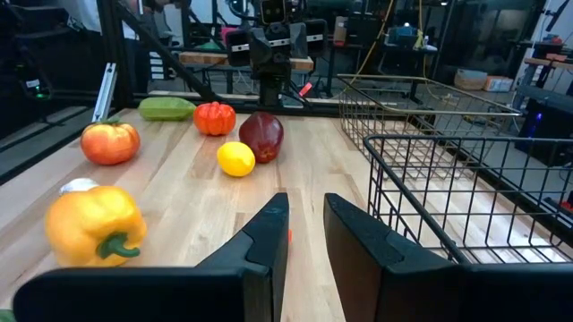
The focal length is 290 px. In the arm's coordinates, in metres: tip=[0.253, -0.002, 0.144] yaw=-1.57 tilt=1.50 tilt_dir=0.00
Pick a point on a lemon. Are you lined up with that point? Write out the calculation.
Lemon: pixel (235, 156)
Spot straight below the gripper: below the image
Error right in the image ~ -0.077 m
Error up in the image ~ 0.297 m
Image right, in the arm's axes = (cos(yaw), sin(yaw)) = (cos(-1.57), sin(-1.57)) = (0.001, -1.000)
Image up, in the arm's axes = (-sin(yaw), cos(yaw)) = (1.000, 0.001)
Move = error right * image right + error up * image up = -0.077 * (0.001, -1.000) + 0.297 * (1.000, 0.001) = (0.297, 0.077) m
Goal = tip + move = (0.253, -0.002) + (0.297, 0.077) = (0.550, 0.075) m
Distance to move = sqrt(0.297**2 + 0.077**2) = 0.307 m
Lined up (within 0.02 m)? 0.307 >= 0.02, so no
